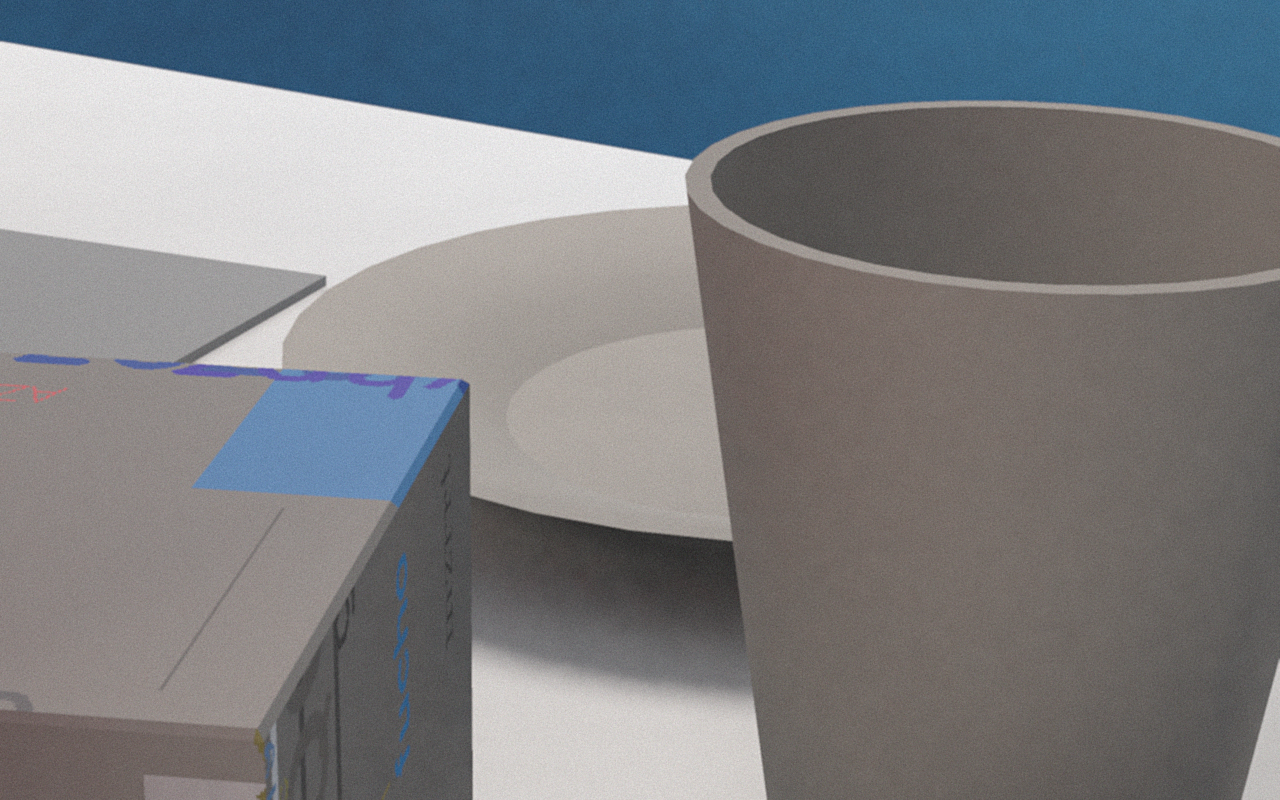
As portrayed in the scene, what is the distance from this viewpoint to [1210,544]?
1.013 ft

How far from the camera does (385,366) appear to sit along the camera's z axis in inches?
18.92

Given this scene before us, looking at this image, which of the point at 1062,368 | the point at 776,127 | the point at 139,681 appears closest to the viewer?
the point at 139,681

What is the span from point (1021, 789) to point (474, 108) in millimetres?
647

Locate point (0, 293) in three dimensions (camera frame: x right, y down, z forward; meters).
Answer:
(-0.124, -0.021, 0.549)

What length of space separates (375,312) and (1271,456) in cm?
22.6

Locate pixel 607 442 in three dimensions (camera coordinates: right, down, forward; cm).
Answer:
(-0.5, 0.7, 47.1)

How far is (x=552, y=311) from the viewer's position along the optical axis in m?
0.521

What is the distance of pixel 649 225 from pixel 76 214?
13.6 cm

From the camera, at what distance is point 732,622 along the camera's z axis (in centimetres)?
41.4

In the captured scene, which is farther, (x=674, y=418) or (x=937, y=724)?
(x=674, y=418)

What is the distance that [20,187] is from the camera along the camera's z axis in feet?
2.057

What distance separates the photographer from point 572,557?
0.436 metres

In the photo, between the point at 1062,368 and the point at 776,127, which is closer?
the point at 1062,368

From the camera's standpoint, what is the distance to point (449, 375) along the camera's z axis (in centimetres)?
48.7

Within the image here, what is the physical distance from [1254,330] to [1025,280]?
7.3 cm

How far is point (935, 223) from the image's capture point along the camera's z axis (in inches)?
14.40

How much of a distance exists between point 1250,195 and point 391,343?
18.5 cm

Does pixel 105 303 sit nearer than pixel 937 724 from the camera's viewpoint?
No

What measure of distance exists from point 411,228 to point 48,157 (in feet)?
0.337

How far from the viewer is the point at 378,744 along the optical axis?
28.9 cm

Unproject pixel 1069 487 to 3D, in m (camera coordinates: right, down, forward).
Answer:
(0.046, 0.009, 0.301)

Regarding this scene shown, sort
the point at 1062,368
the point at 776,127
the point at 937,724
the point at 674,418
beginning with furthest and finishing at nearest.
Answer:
the point at 674,418 > the point at 776,127 > the point at 937,724 > the point at 1062,368
